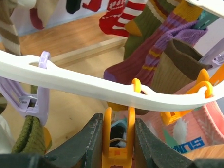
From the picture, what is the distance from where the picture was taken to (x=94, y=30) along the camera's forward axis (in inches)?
30.13

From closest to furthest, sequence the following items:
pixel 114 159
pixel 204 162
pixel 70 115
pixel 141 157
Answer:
pixel 204 162 < pixel 141 157 < pixel 114 159 < pixel 70 115

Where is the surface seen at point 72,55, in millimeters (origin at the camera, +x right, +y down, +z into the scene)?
(-120, -85, 651)

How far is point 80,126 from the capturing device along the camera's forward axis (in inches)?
21.99

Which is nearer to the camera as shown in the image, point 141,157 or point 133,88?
point 141,157

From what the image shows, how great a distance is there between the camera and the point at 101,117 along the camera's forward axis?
136 mm

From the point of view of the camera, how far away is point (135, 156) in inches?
4.52

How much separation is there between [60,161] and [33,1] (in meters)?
0.483

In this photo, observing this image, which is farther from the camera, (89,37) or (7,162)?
(89,37)

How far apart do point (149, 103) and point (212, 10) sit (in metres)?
0.151

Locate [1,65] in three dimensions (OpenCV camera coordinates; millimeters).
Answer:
(-61, -10, 118)

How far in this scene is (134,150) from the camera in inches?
4.97

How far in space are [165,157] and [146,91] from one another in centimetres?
6.6

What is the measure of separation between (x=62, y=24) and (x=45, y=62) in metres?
0.642

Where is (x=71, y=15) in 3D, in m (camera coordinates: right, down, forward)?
(-0.138, -0.235, 0.743)

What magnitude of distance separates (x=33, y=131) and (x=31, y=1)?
0.398 m

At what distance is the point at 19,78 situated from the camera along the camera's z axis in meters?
0.121

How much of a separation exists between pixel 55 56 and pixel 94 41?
0.556 feet

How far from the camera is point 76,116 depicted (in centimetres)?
56.9

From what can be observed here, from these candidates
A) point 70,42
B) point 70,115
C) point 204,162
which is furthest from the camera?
point 70,42

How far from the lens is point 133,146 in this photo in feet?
0.416

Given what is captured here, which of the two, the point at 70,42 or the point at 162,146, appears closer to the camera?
the point at 162,146

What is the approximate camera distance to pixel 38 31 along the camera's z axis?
0.682 m
